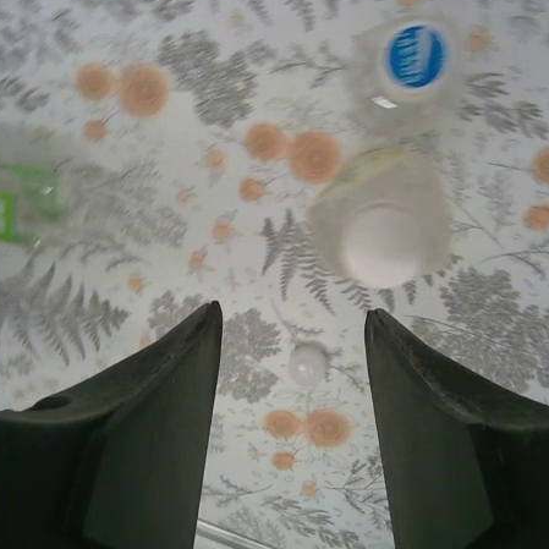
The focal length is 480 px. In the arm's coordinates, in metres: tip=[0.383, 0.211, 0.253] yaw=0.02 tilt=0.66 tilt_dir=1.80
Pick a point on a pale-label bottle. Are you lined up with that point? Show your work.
Pale-label bottle: at (382, 219)
Where the gripper would land, going straight down: (345, 212)
Error right in the picture: about 0.027 m
Error up in the picture: about 0.027 m
Picture right, in the arm's axes = (cos(yaw), sin(yaw)) = (cos(0.02), sin(0.02)) = (1.000, 0.020)
Picture up, in the arm's axes = (-sin(yaw), cos(yaw)) = (-0.020, 1.000)
Move = error right * picture right + error up * picture up = 0.027 * (1.000, 0.020) + 0.027 * (-0.020, 1.000) = (0.026, 0.028) m
Target = tip + move = (0.383, 0.211) + (0.026, 0.028) = (0.409, 0.239) m
Distance to move = sqrt(0.026^2 + 0.028^2) = 0.038 m
Lined up (within 0.02 m)? 0.038 >= 0.02, so no
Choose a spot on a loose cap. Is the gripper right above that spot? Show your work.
Loose cap: at (308, 361)
Where the gripper would land, going straight down: (345, 212)
Error right in the picture: about -0.028 m
Error up in the picture: about -0.130 m
Picture right, in the arm's axes = (cos(yaw), sin(yaw)) = (cos(0.02), sin(0.02)) = (1.000, 0.020)
Picture up, in the arm's axes = (-sin(yaw), cos(yaw)) = (-0.020, 1.000)
Move = error right * picture right + error up * picture up = -0.028 * (1.000, 0.020) + (-0.130) * (-0.020, 1.000) = (-0.025, -0.131) m
Target = tip + move = (0.383, 0.211) + (-0.025, -0.131) = (0.358, 0.080) m
Distance to move = sqrt((-0.025)^2 + (-0.131)^2) = 0.133 m
Lined up (within 0.02 m)? 0.133 >= 0.02, so no
